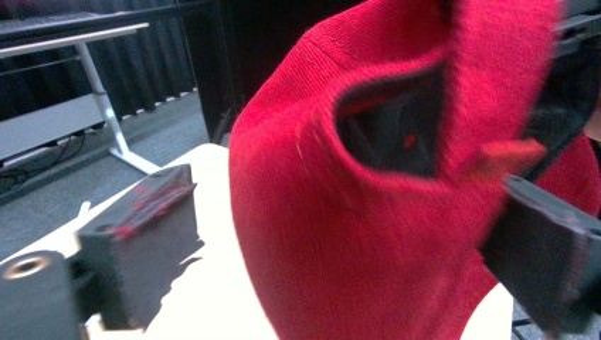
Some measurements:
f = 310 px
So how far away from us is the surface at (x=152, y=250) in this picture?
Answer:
~7.4 cm
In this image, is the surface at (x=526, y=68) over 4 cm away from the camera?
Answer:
yes
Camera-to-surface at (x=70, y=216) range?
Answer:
~141.1 cm
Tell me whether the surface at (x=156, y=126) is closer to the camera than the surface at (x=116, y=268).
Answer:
no
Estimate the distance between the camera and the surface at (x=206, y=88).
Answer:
~153.2 cm
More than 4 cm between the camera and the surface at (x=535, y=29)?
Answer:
yes
